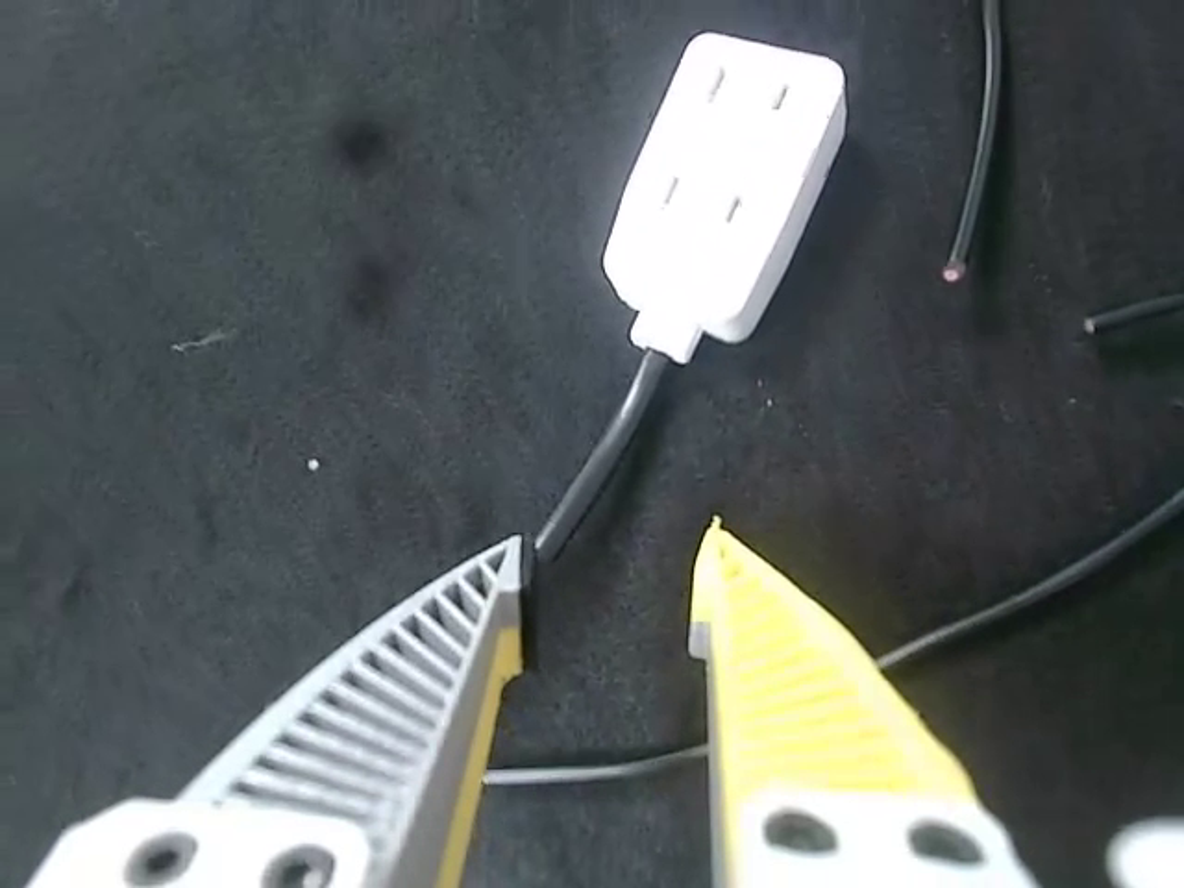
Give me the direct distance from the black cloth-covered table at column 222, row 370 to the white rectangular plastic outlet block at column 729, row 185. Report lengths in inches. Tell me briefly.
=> Just about 4.9in.
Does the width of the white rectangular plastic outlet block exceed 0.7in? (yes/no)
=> Yes
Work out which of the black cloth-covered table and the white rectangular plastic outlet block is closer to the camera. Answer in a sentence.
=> That would be the white rectangular plastic outlet block.
